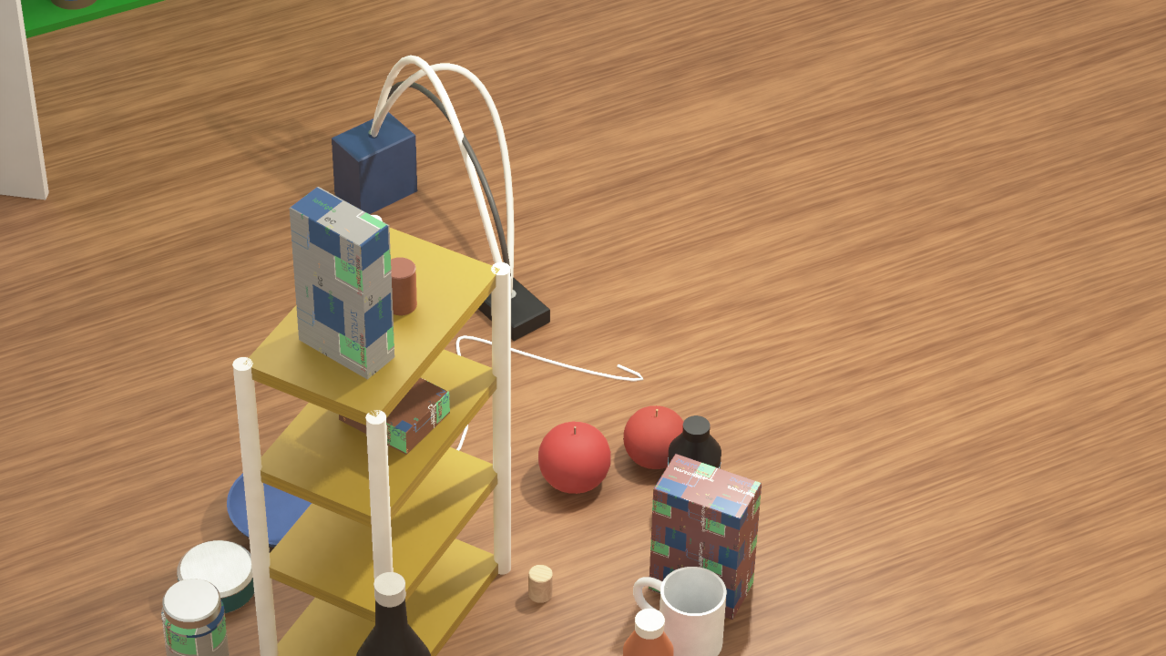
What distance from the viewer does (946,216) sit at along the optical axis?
142.18 inches

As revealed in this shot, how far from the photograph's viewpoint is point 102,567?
3154 millimetres

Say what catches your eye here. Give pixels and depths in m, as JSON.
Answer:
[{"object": "can", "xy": [220, 570], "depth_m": 3.106}, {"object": "mug", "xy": [690, 609], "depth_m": 3.102}]

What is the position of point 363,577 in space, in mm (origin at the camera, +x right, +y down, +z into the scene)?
(-226, 257, 2936)

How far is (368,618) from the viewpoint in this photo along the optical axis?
9.558 feet

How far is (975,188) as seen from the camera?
3.653 metres

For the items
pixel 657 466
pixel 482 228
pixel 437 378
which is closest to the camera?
pixel 437 378

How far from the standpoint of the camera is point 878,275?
3.527 m

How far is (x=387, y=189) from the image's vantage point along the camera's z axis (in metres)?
3.590

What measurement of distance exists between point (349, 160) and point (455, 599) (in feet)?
2.245

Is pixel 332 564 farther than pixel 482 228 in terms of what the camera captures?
No

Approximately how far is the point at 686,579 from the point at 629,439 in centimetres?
23.6

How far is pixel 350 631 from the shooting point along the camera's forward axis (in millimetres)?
3070

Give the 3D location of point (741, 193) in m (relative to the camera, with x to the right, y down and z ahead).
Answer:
(0.202, -0.171, 3.638)

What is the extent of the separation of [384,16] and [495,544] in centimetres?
103.2

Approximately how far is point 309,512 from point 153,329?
1.732 feet

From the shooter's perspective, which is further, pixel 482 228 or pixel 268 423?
pixel 482 228

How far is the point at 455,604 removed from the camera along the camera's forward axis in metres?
3.100
